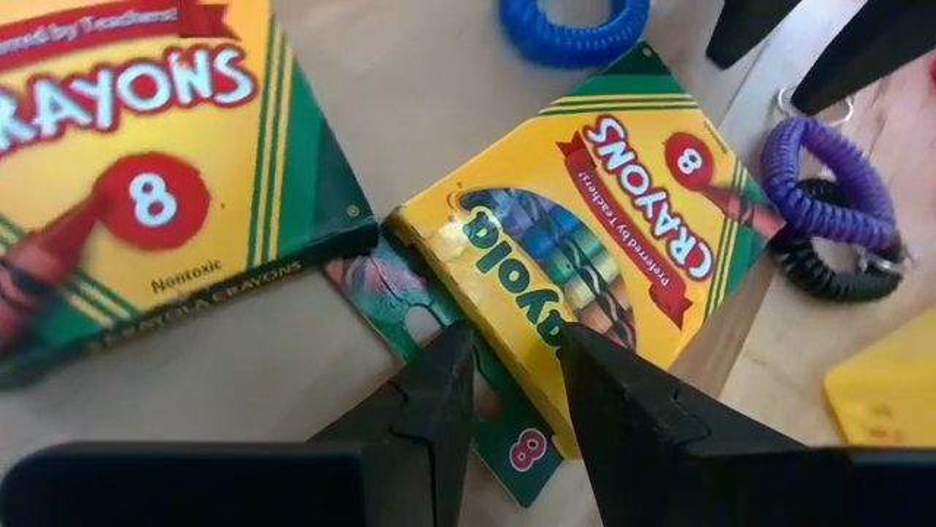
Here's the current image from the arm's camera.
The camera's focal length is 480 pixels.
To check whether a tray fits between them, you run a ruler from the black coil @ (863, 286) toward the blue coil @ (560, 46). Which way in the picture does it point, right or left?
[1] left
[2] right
[1] left
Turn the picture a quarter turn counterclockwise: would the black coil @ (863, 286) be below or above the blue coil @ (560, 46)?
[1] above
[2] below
[1] above
